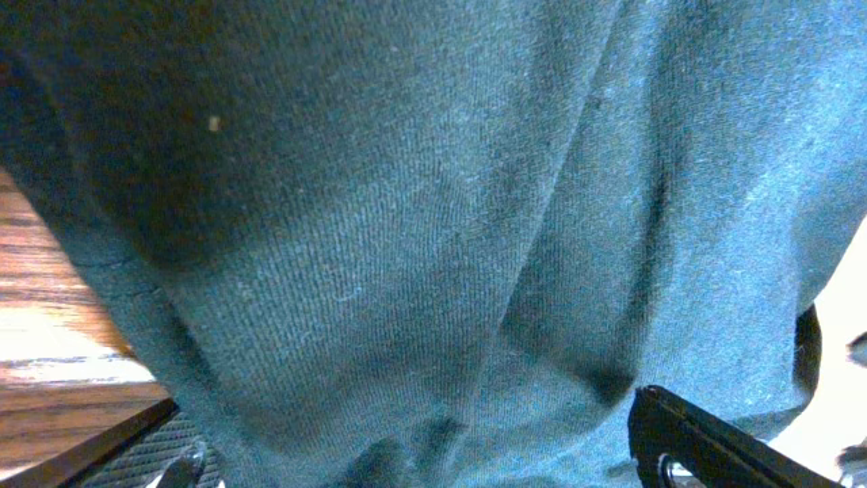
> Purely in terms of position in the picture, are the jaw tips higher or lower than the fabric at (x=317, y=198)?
In the picture, the jaw tips appear lower than the fabric at (x=317, y=198).
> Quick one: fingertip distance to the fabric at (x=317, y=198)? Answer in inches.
Something like 2.0in.
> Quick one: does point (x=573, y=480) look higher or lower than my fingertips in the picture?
Point (x=573, y=480) is lower in the picture.
